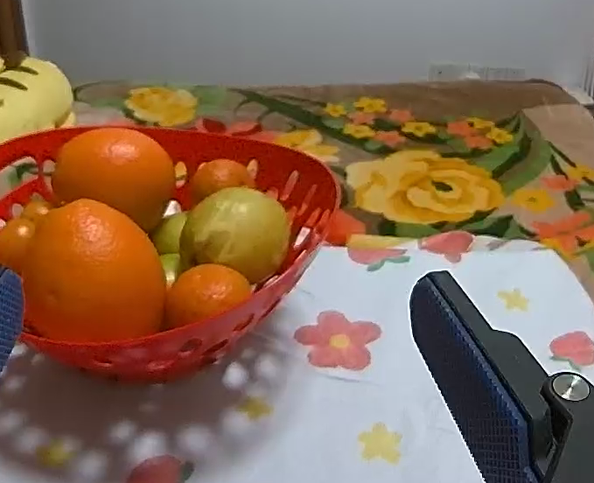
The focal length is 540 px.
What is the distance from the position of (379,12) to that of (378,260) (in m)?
1.798

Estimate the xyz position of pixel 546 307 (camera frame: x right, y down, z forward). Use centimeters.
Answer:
(18.1, 5.5, 36.2)

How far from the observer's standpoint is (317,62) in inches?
82.23

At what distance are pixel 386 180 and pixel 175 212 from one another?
0.710 m

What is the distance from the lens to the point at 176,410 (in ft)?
0.977

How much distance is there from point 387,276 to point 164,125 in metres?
0.977

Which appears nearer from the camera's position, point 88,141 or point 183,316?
point 183,316

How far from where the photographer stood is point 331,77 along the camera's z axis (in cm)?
212.6

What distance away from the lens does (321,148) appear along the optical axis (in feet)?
3.873

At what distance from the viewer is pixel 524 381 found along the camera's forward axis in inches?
3.42

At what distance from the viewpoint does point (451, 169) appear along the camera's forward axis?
1086 mm

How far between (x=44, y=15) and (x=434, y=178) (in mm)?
1883

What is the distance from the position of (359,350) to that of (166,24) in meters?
2.017

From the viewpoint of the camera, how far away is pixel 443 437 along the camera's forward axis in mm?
285

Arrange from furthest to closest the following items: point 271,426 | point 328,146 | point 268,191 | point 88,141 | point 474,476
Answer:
point 328,146, point 268,191, point 88,141, point 271,426, point 474,476

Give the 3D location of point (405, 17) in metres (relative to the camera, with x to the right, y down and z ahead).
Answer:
(0.447, -0.852, 1.959)

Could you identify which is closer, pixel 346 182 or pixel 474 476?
pixel 474 476

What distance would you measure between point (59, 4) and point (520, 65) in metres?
2.000

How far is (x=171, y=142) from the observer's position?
15.95 inches

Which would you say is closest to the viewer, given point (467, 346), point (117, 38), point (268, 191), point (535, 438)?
point (535, 438)

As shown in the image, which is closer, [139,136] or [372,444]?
[372,444]

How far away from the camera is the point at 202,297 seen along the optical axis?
266 millimetres

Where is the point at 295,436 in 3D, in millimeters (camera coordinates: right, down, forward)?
(2, 109, 288)
